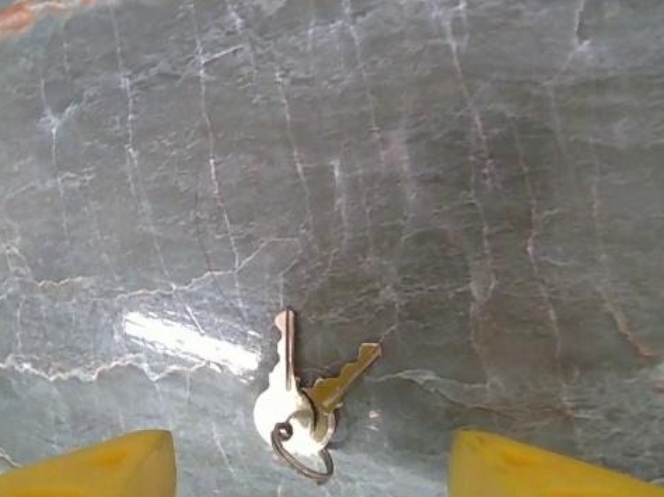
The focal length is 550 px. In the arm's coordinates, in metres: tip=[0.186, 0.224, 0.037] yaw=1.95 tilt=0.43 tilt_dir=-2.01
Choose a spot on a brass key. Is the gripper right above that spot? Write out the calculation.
Brass key: pixel (349, 373)
Spot straight below the gripper: (346, 401)
Offset right in the picture ≈ 0.000 m
Offset up in the picture ≈ 0.006 m
Picture right, in the arm's axes = (cos(yaw), sin(yaw)) = (cos(1.95), sin(1.95)) = (-0.370, 0.929)
Picture up, in the arm's axes = (-sin(yaw), cos(yaw)) = (-0.929, -0.370)
Move = offset right × picture right + offset up × picture up = 0.000 × (-0.370, 0.929) + 0.006 × (-0.929, -0.370) = (-0.006, -0.002) m
New position = tip + move = (0.186, 0.224) + (-0.006, -0.002) = (0.180, 0.222) m
Length of the move = √((-0.006)² + (-0.002)²) = 0.006 m
Lined up (within 0.02 m)? 0.006 < 0.02, so yes
